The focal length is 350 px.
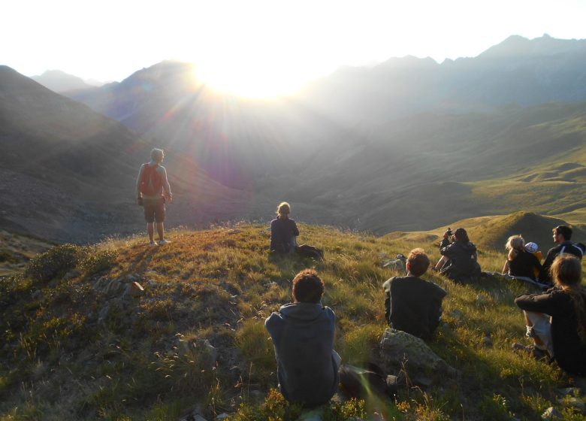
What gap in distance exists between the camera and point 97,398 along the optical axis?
499 centimetres

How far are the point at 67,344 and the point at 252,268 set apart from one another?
4.49 m

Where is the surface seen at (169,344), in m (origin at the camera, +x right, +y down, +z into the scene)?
(-2.13, 2.31, 5.96)

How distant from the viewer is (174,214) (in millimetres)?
51344

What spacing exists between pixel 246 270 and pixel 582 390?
6.92 m

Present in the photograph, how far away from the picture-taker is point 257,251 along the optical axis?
36.7 ft

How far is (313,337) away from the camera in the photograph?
433 cm

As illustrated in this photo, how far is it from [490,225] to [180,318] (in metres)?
24.7

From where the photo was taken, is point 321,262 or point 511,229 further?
point 511,229

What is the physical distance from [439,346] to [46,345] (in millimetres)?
6906

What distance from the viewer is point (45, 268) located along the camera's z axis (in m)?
9.06

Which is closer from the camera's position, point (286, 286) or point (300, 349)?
point (300, 349)

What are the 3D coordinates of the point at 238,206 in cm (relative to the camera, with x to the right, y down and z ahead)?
(-1016, -77, 6462)

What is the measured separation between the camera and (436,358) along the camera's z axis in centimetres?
519

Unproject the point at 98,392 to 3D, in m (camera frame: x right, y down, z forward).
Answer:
(-2.84, 2.65, 5.04)

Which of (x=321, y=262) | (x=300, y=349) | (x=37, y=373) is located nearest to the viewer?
(x=300, y=349)

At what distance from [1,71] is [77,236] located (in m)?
65.9

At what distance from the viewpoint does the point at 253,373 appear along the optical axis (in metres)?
5.25

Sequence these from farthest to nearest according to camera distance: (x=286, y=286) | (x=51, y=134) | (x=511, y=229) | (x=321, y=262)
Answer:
(x=51, y=134) → (x=511, y=229) → (x=321, y=262) → (x=286, y=286)

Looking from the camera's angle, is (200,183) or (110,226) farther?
(200,183)

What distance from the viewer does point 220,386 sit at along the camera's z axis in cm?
509

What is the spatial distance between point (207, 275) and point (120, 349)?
303cm

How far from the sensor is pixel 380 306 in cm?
704
